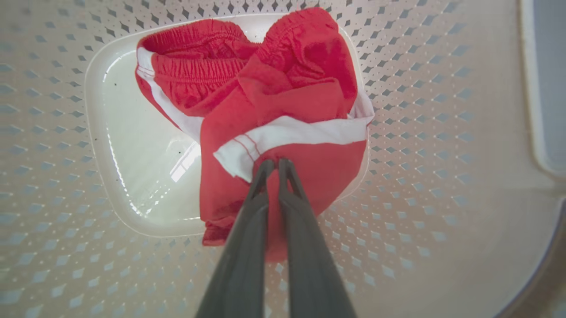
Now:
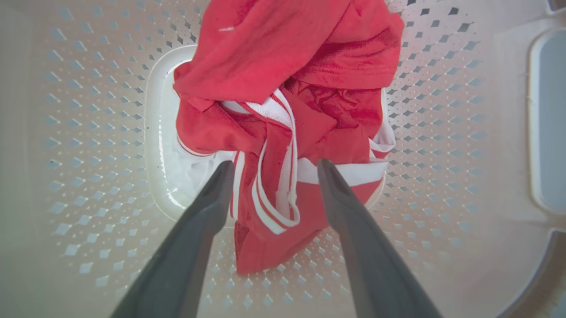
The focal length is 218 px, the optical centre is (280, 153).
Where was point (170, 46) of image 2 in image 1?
[100, 41]
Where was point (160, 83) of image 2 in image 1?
[100, 86]
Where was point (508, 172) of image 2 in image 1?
[504, 133]
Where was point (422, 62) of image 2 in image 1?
[392, 15]
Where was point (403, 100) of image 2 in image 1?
[378, 64]
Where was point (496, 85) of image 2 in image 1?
[481, 29]
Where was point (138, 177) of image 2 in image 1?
[95, 195]
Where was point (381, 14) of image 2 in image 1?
out of view
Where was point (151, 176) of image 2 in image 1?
[112, 190]
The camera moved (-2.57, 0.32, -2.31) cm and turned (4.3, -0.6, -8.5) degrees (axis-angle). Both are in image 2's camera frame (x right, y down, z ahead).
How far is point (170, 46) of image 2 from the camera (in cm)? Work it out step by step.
In image 1: (100, 41)
Lens distortion: too large to triangulate
Depth by eye ≈ 19.3 cm
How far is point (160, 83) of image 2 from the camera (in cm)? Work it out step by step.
In image 1: (100, 86)
Lens distortion: small
Without the rotation = (100, 86) rotated by (-4.3, 0.6, 8.5) degrees = (118, 79)
Shift in x = 118 - 160 = -42 px
Pixels from centre = 118 - 280 = -162 px
Depth = (focal length · move right - pixels from centre · move ahead) / shift = (218 · (-2.57) - (-162) · (-2.31)) / (-42) = (-560.26 - 374.22) / (-42) = -934.48 / (-42) = 22.2 cm
